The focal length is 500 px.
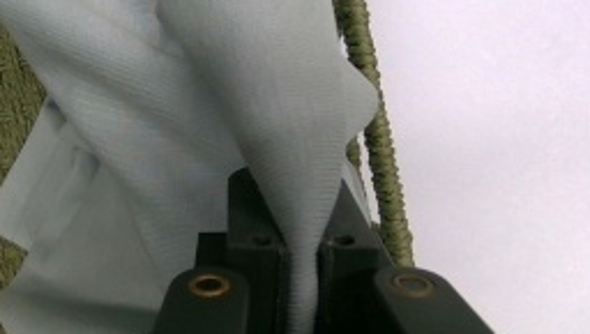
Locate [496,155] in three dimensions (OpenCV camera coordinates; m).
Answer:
(0.118, -0.007, 0.314)

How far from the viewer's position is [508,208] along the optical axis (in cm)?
31.7

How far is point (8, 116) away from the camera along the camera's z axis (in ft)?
0.818

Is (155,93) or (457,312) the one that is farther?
(155,93)

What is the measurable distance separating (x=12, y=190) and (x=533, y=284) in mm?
310

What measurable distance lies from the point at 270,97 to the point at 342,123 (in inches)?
0.57

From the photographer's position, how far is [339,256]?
0.082 m

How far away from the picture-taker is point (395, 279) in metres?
0.077

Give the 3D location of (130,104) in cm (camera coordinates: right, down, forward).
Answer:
(-4.1, -1.5, 11.9)

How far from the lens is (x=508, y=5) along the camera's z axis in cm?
30.9

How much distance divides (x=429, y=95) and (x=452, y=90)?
0.047ft

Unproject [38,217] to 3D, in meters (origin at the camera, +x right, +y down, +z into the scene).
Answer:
(-0.134, 0.026, 0.245)

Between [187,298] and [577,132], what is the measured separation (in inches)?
12.42

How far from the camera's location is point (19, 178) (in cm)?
24.8

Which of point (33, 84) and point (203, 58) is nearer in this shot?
point (203, 58)

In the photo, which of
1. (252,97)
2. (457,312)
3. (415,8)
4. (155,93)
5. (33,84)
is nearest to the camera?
(457,312)

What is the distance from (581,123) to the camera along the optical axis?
1.061 ft

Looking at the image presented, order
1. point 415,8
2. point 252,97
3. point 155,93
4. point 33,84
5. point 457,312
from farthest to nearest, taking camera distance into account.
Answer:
point 415,8
point 33,84
point 155,93
point 252,97
point 457,312

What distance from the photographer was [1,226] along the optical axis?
0.816ft

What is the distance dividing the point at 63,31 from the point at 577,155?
1.014ft

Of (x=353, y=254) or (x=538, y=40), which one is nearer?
(x=353, y=254)

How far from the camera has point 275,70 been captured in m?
0.091

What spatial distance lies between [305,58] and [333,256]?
1.45 inches
